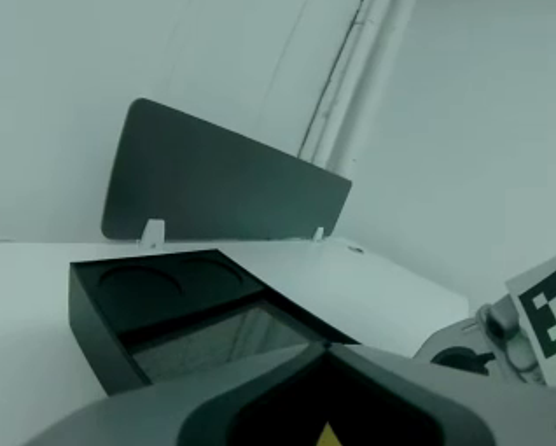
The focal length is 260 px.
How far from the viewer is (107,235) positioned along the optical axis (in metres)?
0.42

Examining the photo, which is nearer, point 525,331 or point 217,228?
point 525,331

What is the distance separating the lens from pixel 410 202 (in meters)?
0.99

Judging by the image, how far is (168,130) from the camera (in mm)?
421

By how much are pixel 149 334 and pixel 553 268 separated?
12.26 inches

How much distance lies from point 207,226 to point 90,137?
0.29 m

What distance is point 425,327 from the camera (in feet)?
1.70

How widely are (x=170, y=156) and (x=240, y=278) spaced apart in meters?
0.25

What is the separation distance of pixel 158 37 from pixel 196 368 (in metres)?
0.55

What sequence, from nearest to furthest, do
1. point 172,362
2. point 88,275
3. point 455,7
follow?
1. point 172,362
2. point 88,275
3. point 455,7

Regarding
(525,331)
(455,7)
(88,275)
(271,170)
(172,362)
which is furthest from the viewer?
(455,7)

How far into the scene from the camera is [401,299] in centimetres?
64.6

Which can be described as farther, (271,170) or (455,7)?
(455,7)

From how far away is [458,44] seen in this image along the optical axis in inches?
32.50

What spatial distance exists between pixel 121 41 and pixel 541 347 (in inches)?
25.99

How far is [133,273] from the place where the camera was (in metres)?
0.27

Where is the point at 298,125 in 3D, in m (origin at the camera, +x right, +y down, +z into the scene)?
(0.060, -0.321, 0.831)

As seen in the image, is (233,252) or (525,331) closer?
(525,331)

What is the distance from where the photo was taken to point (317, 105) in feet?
2.82

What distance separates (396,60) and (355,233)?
0.82 m

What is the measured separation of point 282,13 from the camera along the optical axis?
59.5 cm

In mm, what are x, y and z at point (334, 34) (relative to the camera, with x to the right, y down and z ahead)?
(173, -645, 764)

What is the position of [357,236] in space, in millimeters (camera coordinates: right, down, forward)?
(350, 64, 1129)
